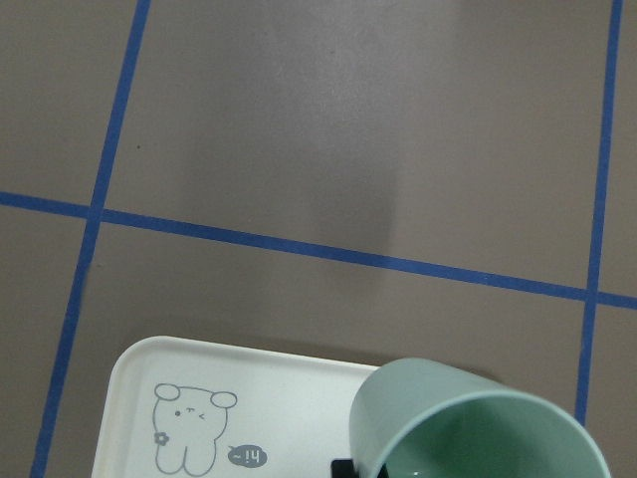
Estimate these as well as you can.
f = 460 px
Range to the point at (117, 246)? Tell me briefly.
The point at (117, 246) sits 32.9 cm from the camera.
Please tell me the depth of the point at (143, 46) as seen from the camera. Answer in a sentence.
The point at (143, 46) appears at a camera distance of 34.0 cm.
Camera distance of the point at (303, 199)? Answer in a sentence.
In camera coordinates, the point at (303, 199) has a depth of 34.6 cm.
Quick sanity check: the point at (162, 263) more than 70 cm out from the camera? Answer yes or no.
No.
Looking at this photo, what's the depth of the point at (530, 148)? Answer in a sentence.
The camera's distance to the point at (530, 148) comes out to 36.9 cm.
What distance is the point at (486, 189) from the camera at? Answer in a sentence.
The distance from the camera to the point at (486, 189) is 36.2 cm.
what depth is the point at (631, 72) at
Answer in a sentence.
The estimated depth of the point at (631, 72) from the camera is 38.3 cm.
